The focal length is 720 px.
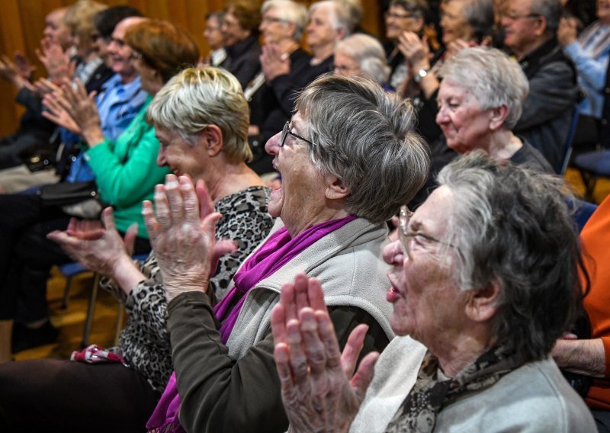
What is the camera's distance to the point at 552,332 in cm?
116

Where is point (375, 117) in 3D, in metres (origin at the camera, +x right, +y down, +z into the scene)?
(0.15, -0.21, 1.58)

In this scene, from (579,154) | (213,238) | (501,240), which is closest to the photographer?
(501,240)

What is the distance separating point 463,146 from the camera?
8.54 ft

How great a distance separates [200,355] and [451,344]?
0.50 m

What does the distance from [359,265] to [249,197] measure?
650mm

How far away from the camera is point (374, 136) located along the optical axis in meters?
1.57

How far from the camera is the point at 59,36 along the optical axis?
5.72 m

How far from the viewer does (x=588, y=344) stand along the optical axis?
5.00 feet

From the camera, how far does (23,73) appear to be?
5.65 m

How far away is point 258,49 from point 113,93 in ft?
5.54

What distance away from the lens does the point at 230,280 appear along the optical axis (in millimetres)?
1917

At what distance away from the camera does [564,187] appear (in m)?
1.22

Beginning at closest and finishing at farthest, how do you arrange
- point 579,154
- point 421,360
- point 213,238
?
point 421,360 < point 213,238 < point 579,154

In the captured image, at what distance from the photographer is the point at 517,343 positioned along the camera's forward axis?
3.76 feet

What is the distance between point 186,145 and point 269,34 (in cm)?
314

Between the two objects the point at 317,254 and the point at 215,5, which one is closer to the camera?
the point at 317,254

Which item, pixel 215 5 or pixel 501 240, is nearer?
pixel 501 240

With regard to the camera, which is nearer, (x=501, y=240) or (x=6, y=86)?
(x=501, y=240)

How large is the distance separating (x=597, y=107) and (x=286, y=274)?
383 centimetres

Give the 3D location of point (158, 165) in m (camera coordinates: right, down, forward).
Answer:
(-0.47, -0.16, 2.31)

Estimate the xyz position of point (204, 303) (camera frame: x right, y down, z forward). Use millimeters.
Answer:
(-212, 183, 1531)

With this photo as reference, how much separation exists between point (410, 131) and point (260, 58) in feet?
9.56
